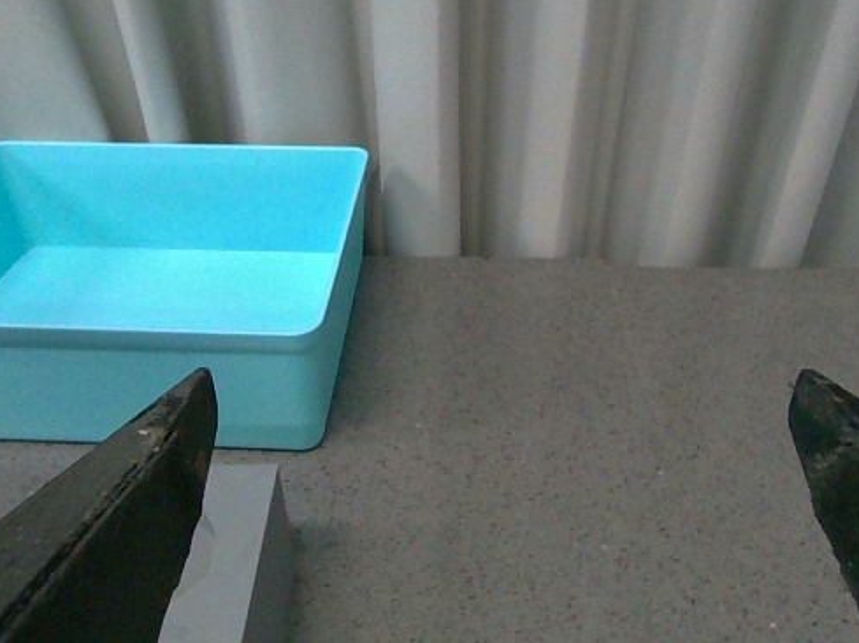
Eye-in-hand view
(1) What lateral offset separates the blue box at <99, 380> from the gripper's fingertips in centimeters? Roughly is fine. Answer in JSON. Count right as positive.
Solution: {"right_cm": -20}
(2) The blue box at <99, 380>: how far in front of the fingers, along the direction the hand points in centimeters? Roughly is fine. Answer in JSON.
Solution: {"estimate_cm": 22}
